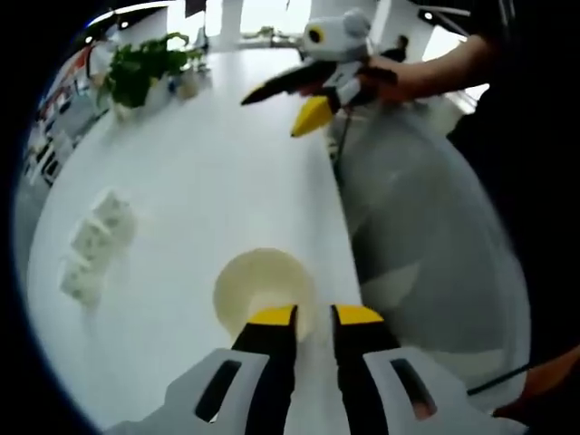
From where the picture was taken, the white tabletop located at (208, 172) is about twenty-nine centimetres away.
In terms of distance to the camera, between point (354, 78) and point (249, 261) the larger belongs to point (354, 78).
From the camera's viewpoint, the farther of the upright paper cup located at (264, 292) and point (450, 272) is point (450, 272).
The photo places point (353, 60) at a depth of sixteen centimetres.
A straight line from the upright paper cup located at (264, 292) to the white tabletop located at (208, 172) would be twenty-six centimetres long.
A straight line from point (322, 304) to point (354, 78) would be twenty-six centimetres long.
